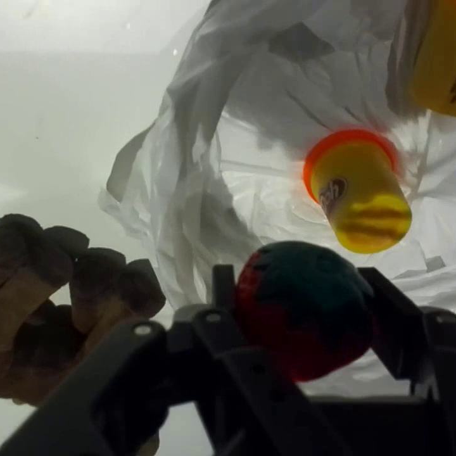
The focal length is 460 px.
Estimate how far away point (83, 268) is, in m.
0.29
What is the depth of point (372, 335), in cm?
14.3
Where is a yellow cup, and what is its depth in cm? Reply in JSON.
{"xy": [350, 163], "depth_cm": 24.4}
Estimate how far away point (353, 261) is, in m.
0.31
